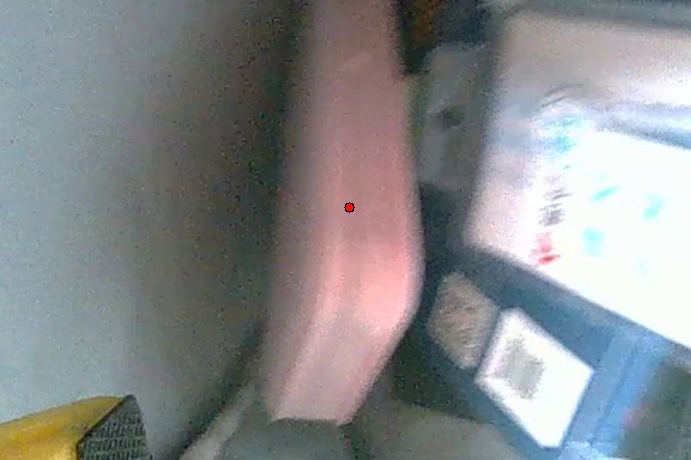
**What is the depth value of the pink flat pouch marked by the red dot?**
18.5 centimetres

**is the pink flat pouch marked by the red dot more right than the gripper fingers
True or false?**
false

